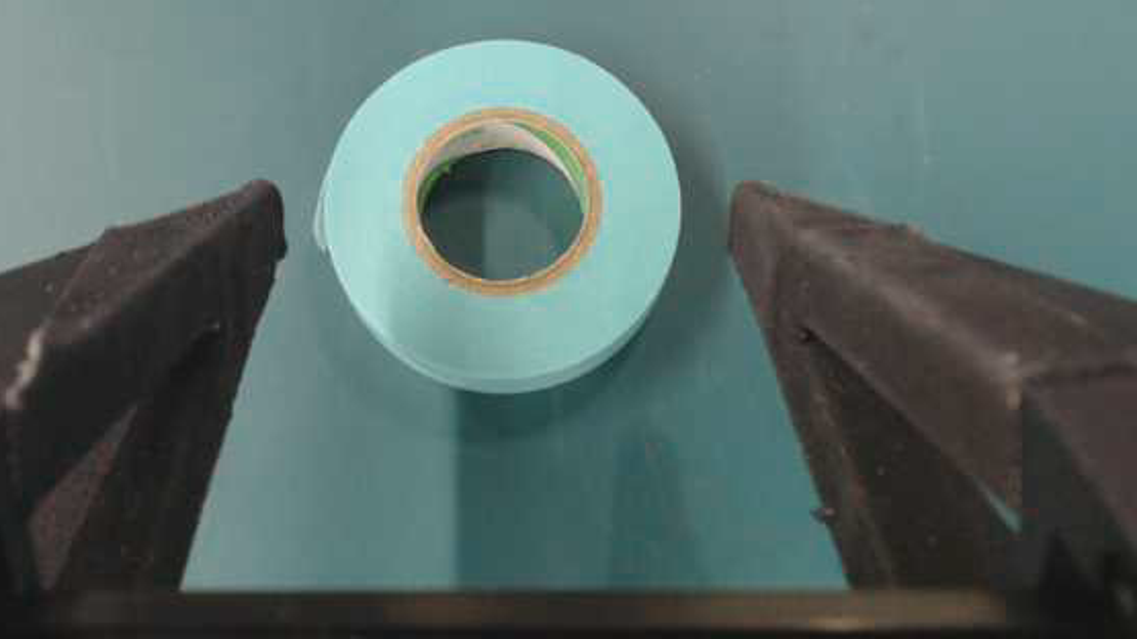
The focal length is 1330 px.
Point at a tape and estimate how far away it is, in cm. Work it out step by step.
Location: (478, 332)
Endpoints: (377, 89), (626, 338)
Size in the image = sqrt((626 - 377)^2 + (338 - 89)^2) = 352 px
Actual size: about 5.4 cm
Distance = focal length * actual size / size in the image = 1330 * 5.4 / 352 = 20.4 cm
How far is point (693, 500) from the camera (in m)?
0.19
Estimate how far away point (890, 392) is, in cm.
10.9
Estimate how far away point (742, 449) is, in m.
0.20
